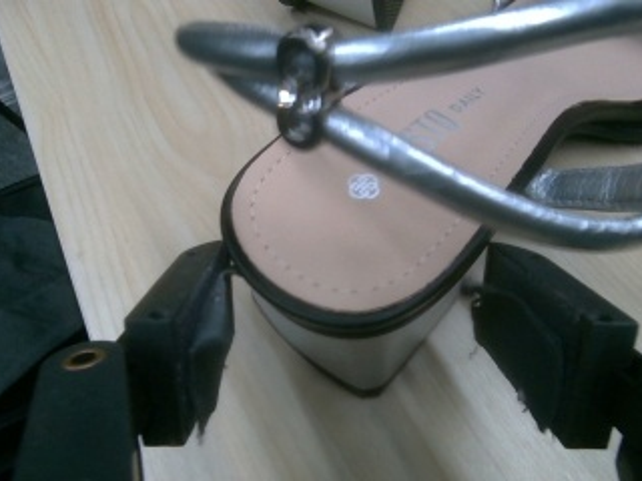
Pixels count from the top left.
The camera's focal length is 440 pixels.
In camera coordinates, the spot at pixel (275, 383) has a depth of 12.8 centimeters.
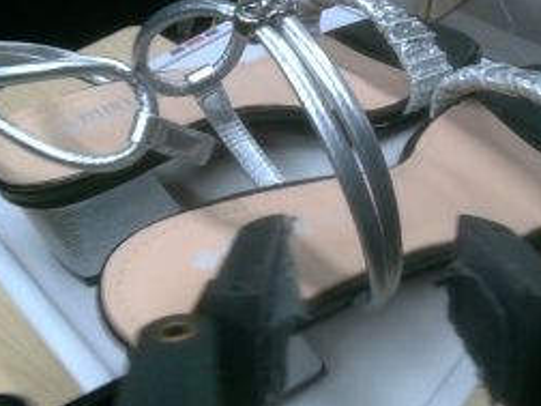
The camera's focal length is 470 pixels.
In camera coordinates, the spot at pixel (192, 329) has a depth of 7.0 centimeters.
